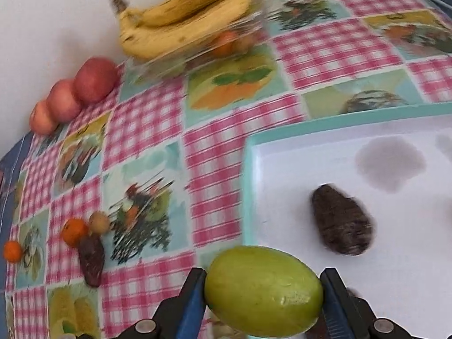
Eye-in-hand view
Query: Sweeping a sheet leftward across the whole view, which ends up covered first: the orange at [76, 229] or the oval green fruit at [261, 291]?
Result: The oval green fruit
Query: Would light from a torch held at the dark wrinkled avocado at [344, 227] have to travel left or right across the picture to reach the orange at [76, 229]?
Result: Left
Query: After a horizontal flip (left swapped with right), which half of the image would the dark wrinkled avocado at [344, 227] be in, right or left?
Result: Left
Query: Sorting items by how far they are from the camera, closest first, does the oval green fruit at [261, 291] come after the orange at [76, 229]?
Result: No
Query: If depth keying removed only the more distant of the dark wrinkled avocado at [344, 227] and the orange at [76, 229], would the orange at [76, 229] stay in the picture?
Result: No
